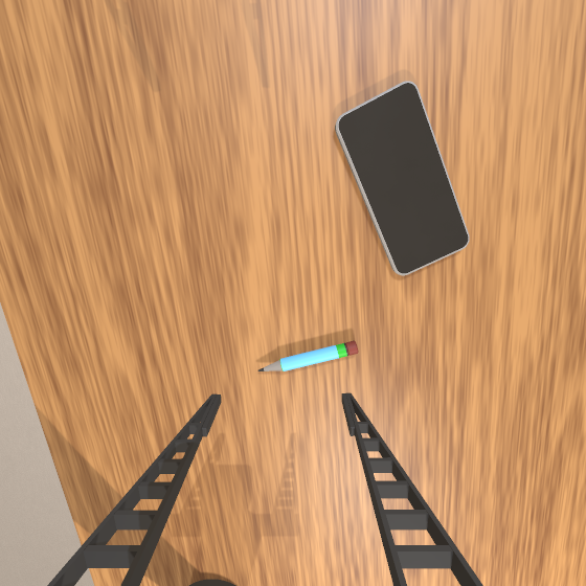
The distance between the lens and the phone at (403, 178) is 25 cm.
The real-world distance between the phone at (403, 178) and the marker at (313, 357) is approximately 18 cm.
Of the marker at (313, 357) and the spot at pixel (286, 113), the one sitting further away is the marker at (313, 357).
